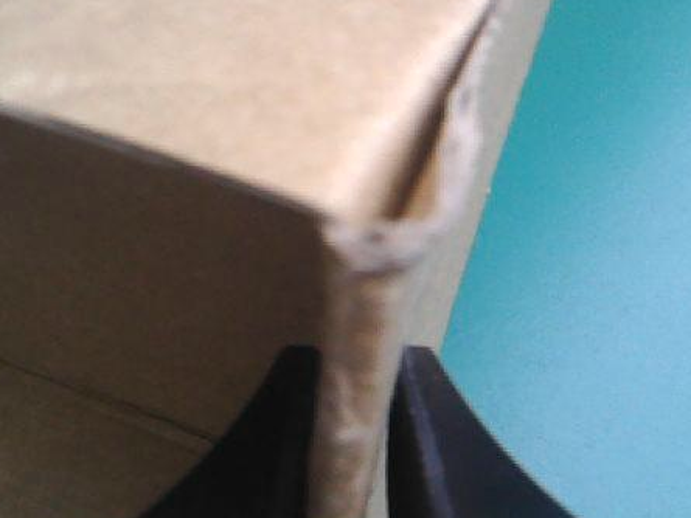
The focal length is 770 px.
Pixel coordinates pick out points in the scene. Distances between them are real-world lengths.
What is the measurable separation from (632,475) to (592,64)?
0.184m

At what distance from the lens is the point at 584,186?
308 mm

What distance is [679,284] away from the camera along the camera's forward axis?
28.5cm

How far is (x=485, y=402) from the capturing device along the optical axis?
26.1 centimetres

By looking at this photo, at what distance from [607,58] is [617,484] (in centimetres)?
19.3

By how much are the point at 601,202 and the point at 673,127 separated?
0.054 meters

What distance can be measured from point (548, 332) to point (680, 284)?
0.055m

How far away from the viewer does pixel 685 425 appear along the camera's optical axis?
10.15 inches

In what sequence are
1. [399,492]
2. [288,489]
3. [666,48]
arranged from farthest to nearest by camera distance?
[666,48], [399,492], [288,489]

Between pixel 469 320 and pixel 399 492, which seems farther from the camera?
pixel 469 320

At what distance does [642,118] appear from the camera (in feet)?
1.073

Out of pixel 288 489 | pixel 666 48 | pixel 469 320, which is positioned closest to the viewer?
pixel 288 489

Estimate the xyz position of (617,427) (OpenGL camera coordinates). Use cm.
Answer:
(8.9, -5.5, -25.7)

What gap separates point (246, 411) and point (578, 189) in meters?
0.239

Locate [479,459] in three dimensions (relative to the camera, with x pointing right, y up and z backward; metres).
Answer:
(0.015, -0.022, -0.088)

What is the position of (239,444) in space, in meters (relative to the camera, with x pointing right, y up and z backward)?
(-0.012, -0.021, -0.090)

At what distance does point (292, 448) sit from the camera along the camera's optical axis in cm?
8.9

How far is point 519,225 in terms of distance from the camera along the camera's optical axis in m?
0.298

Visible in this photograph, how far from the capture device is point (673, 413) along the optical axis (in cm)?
26.0

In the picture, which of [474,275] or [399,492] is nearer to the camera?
[399,492]

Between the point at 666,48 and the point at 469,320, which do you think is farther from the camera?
the point at 666,48

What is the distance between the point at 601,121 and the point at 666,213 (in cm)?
5.0

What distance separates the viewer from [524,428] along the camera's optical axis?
257mm
